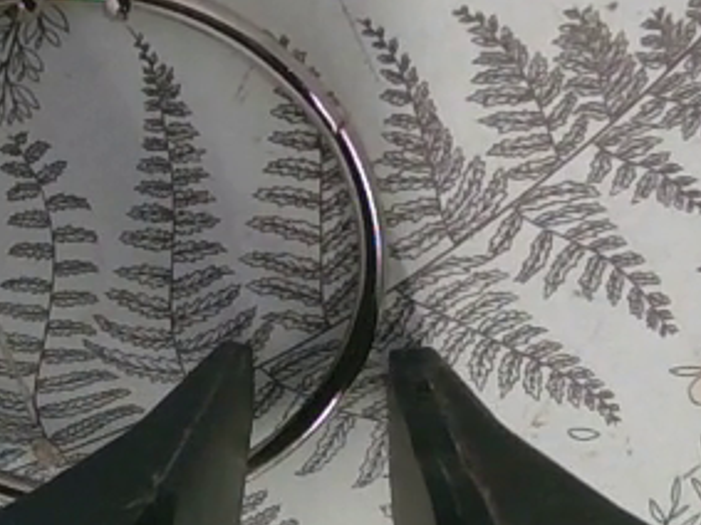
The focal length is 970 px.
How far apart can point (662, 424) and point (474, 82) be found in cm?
6.7

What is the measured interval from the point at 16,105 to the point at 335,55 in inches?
1.74

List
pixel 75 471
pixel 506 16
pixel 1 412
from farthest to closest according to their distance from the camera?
pixel 1 412 > pixel 506 16 > pixel 75 471

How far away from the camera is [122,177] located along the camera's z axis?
136 mm

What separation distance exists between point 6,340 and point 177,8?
59mm

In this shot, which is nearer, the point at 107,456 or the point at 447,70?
the point at 107,456

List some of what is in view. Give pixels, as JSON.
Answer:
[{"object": "keyring", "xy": [350, 167]}]

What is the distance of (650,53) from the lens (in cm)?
13.2

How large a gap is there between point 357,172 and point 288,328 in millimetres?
28

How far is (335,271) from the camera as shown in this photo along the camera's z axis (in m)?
0.14

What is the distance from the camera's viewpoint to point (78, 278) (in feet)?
0.47

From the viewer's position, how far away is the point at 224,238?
5.54 inches

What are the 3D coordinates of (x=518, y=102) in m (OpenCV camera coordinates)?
(0.023, -0.022, 0.134)

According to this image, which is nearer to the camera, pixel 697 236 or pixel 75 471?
pixel 75 471

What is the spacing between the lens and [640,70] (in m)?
0.13

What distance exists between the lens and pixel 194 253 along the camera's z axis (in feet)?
0.46

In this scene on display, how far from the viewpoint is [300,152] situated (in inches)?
5.33

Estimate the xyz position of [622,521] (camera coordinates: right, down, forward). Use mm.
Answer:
(23, 21, 81)
